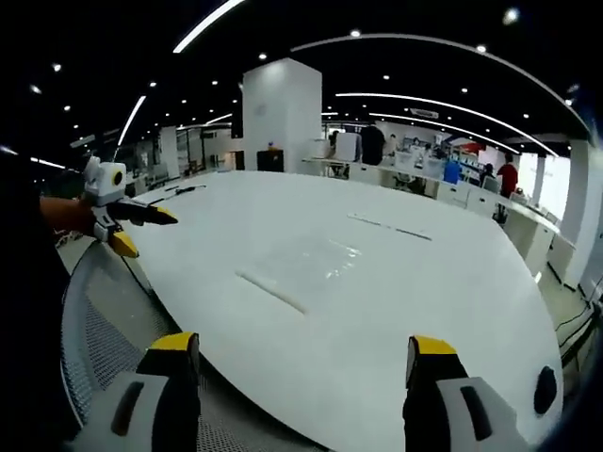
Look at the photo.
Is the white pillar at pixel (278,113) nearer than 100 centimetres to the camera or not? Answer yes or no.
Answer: No.
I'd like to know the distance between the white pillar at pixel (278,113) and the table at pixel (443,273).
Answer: About 292.8 centimetres.
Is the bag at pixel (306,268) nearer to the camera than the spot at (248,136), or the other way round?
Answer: The bag at pixel (306,268).
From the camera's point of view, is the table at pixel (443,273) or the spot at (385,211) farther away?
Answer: The spot at (385,211).
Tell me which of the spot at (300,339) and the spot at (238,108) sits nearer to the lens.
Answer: The spot at (300,339).
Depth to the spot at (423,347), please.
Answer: About 7.6 centimetres.
